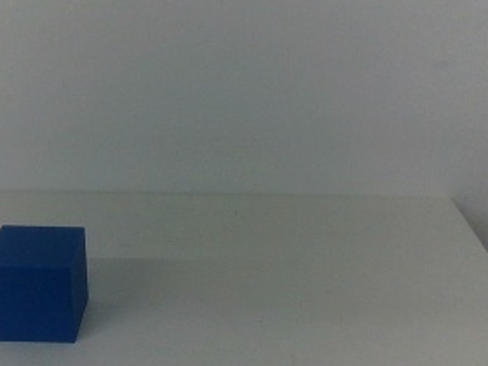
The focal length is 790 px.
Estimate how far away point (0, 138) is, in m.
0.640
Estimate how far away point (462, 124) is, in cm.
63.1
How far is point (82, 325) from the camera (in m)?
0.477
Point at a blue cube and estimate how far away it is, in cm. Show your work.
Location: (32, 267)
Edges: (32, 339), (35, 226)
Span in the image = sqrt((35 - 32)^2 + (339 - 226)^2) = 113 px
Actual span ≈ 6.8 cm
Distance from the camera = focal length * actual span / span in the image = 790 * 6.8 / 113 = 47.5 cm
